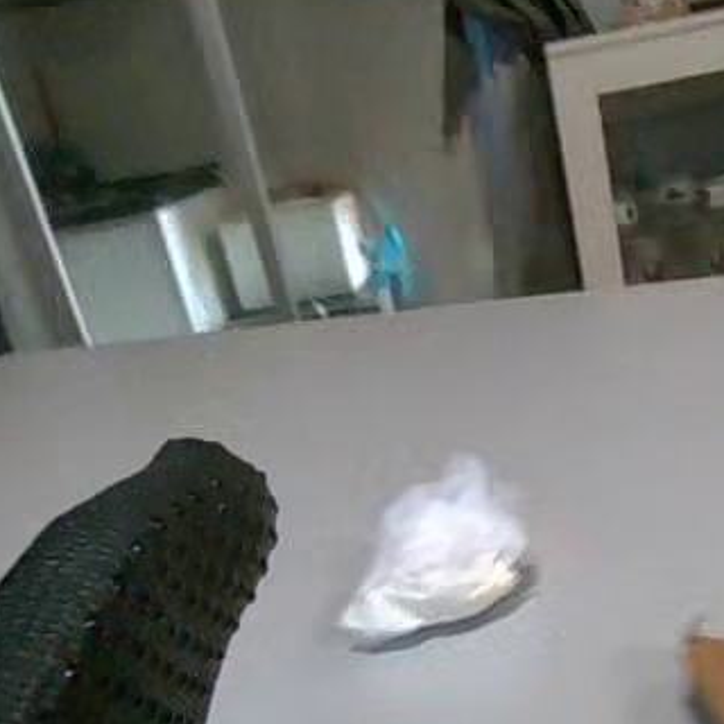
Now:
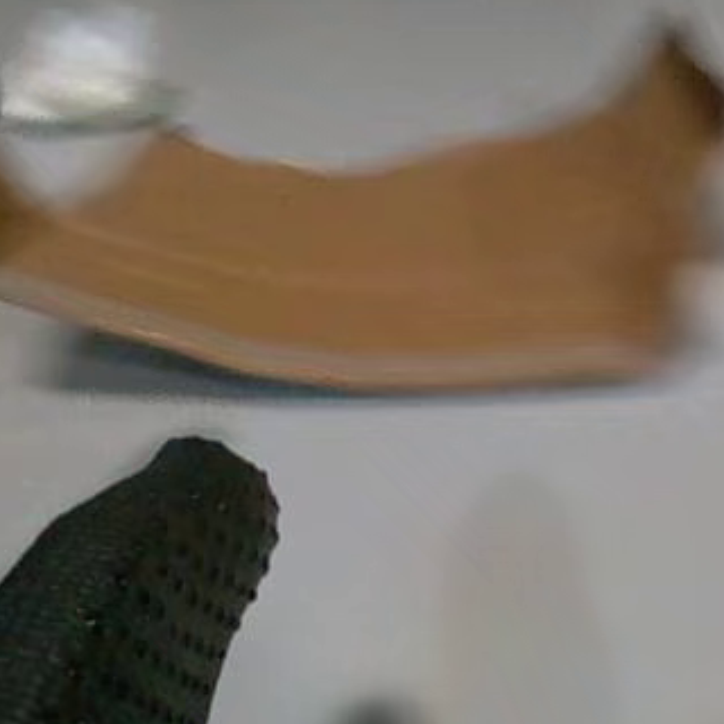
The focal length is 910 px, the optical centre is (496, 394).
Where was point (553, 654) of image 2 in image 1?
out of view
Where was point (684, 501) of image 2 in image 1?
out of view
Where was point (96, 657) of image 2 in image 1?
on the gripper
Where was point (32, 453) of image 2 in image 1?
out of view
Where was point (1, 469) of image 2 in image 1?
out of view
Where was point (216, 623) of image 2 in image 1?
on the gripper
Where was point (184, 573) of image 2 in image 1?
on the gripper
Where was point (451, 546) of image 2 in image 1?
out of view
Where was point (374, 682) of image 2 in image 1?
out of view
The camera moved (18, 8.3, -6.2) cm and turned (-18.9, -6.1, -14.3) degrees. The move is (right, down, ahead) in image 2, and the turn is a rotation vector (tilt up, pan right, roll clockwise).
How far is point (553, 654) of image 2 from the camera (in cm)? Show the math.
Match in image 1: out of view, so can't triangulate
Depth ≈ 16.1 cm
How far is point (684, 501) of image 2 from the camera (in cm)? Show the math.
Match in image 1: out of view, so can't triangulate
Depth ≈ 19.0 cm
